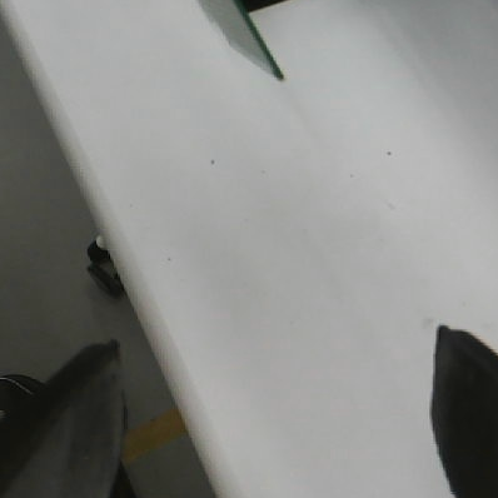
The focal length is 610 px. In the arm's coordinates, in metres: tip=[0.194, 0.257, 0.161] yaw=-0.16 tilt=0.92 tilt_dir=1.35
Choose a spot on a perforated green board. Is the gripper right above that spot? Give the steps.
Perforated green board: at (218, 4)
Going straight down, the gripper lands at: (254, 487)
Error right in the picture ≈ -0.018 m
Error up in the picture ≈ 0.222 m
Picture right, in the arm's axes = (cos(yaw), sin(yaw)) = (cos(-0.16), sin(-0.16)) = (0.987, -0.159)
Picture up, in the arm's axes = (-sin(yaw), cos(yaw)) = (0.159, 0.987)
Move = error right × picture right + error up × picture up = -0.018 × (0.987, -0.159) + 0.222 × (0.159, 0.987) = (0.018, 0.222) m
Goal = tip + move = (0.194, 0.257) + (0.018, 0.222) = (0.212, 0.479) m
Distance to move = √(0.018² + 0.222²) = 0.223 m
Lined up (within 0.02 m)? 0.223 ≥ 0.02, so no
